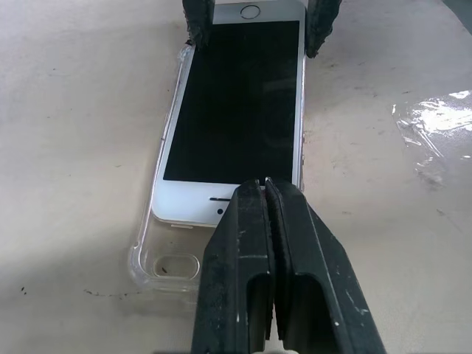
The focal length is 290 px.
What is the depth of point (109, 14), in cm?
18.4
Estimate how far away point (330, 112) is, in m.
0.13
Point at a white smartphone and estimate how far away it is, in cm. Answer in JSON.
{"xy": [258, 132], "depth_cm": 11.7}
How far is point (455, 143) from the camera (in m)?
0.12
